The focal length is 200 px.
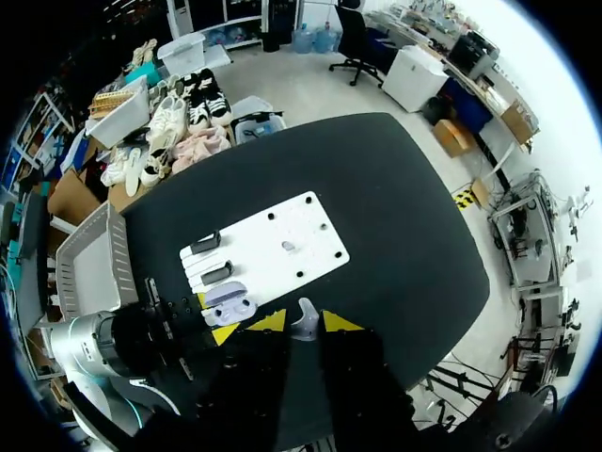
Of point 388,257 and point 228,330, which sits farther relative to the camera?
point 388,257

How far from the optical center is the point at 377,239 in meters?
0.394

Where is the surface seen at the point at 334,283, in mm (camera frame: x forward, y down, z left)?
(363, 89, -55)

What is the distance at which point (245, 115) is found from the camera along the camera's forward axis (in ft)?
4.036

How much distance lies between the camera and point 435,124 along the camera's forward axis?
1.627 meters

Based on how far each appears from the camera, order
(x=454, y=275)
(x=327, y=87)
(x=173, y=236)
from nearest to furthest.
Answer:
(x=173, y=236) → (x=454, y=275) → (x=327, y=87)

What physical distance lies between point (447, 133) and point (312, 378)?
2252 millimetres

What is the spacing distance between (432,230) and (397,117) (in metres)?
1.784

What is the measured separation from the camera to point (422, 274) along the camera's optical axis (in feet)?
1.270

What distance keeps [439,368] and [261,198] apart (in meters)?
1.405

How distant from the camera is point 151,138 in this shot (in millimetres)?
549

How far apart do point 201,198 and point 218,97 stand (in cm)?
63.0

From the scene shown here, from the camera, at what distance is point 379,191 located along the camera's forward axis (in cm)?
42.5

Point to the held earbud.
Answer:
(301,318)

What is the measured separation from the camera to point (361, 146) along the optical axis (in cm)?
45.6

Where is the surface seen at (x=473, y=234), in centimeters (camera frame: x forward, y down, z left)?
(133.4, -1.3, -153.9)

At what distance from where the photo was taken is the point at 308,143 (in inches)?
17.31

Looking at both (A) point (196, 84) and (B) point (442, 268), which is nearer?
(B) point (442, 268)
